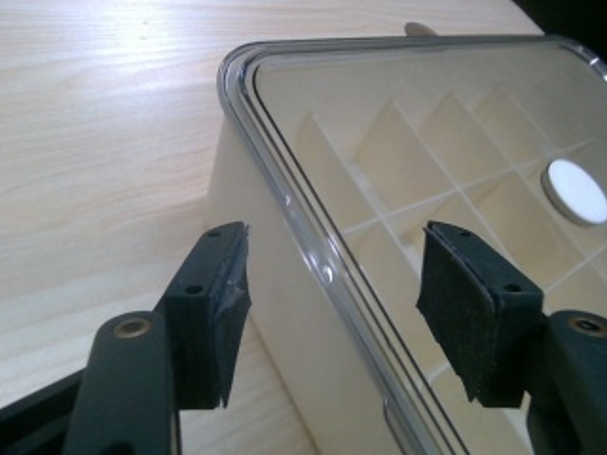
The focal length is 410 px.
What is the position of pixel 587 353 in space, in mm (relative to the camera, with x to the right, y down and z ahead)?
(42, 19, 61)

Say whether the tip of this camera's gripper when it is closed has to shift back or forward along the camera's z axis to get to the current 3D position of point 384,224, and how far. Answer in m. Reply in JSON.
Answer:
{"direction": "forward", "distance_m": 0.066}

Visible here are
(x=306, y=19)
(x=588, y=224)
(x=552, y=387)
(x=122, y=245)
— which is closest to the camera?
(x=552, y=387)

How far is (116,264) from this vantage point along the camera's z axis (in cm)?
17.7

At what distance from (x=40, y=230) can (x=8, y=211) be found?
1.6 cm

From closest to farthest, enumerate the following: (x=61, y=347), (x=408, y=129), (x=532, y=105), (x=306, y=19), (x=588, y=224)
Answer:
(x=61, y=347) < (x=408, y=129) < (x=588, y=224) < (x=532, y=105) < (x=306, y=19)

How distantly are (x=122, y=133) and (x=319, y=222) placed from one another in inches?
5.43

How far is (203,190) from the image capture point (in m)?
0.214

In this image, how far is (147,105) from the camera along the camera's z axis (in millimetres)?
227

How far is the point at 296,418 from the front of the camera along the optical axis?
17.4cm

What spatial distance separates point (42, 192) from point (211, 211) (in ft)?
0.246

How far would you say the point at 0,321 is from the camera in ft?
0.493

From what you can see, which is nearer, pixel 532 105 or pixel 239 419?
pixel 239 419

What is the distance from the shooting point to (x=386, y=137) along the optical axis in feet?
0.783

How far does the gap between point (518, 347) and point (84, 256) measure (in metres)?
0.166

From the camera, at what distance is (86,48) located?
0.758ft

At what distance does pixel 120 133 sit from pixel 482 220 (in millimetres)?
191

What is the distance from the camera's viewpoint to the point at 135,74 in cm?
23.5

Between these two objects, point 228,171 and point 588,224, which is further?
point 588,224

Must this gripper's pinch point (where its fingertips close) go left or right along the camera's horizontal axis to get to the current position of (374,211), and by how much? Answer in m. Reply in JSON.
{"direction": "right", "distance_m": 0.023}

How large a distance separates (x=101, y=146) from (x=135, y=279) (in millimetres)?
74

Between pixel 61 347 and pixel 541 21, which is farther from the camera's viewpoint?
pixel 541 21

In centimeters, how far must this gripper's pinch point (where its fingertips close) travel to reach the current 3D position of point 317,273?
1.4

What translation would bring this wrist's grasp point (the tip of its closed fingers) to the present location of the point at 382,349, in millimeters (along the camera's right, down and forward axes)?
(14, 26, 0)

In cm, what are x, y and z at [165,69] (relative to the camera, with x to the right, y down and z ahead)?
(-8.3, -9.6, 24.7)

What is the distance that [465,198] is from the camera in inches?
8.31

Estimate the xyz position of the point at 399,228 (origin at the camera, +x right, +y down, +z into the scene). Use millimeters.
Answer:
(46, 0, 200)
